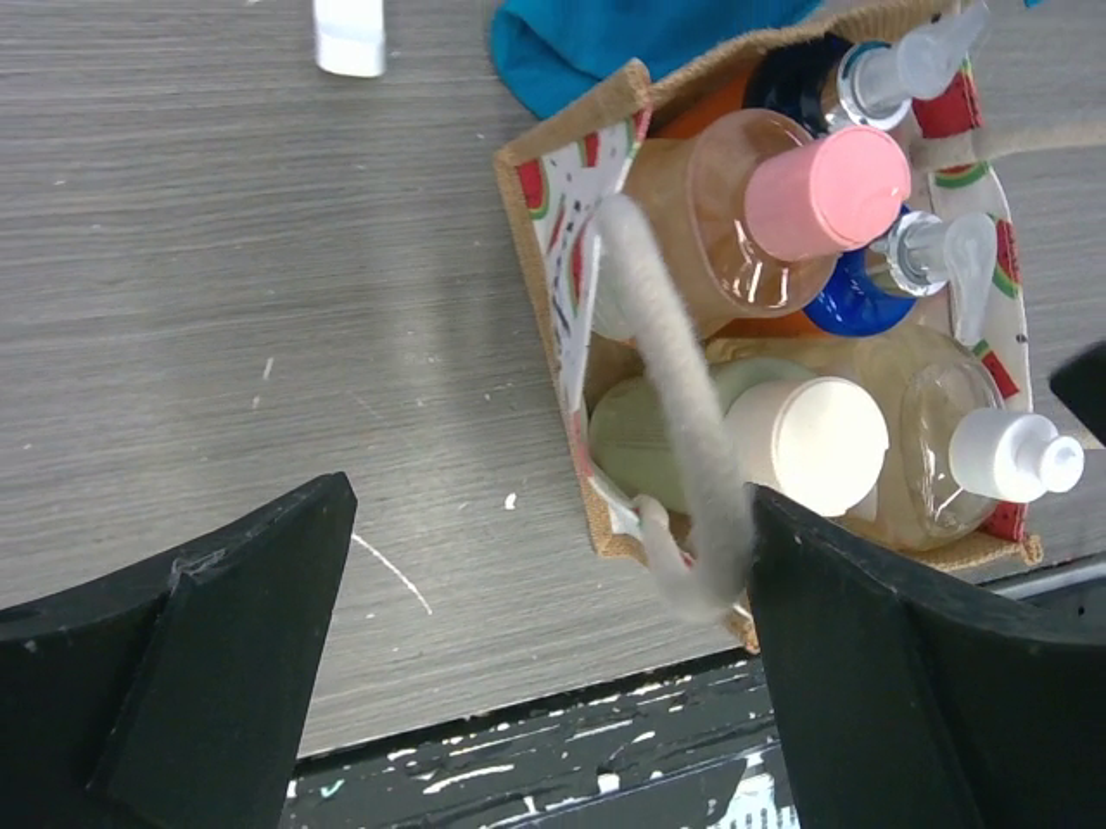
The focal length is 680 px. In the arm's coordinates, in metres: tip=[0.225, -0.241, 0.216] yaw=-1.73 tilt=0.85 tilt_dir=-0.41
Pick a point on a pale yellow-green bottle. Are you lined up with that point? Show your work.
Pale yellow-green bottle: pixel (826, 446)
Where the gripper would land if it went straight down: (435, 421)
Error right in the picture: about 0.110 m
Error up in the picture: about 0.003 m
Picture right, in the arm's axes = (cos(yaw), sin(yaw)) = (cos(-1.73), sin(-1.73)) = (-0.159, -0.987)
Picture up, in the arm's axes = (-sin(yaw), cos(yaw)) = (0.987, -0.159)
Move = error right * picture right + error up * picture up = 0.110 * (-0.159, -0.987) + 0.003 * (0.987, -0.159) = (-0.015, -0.109) m
New position = tip + move = (0.225, -0.241) + (-0.015, -0.109) = (0.210, -0.350) m
Distance to move = sqrt((-0.015)^2 + (-0.109)^2) = 0.110 m
Lined up (within 0.02 m)? 0.110 >= 0.02, so no
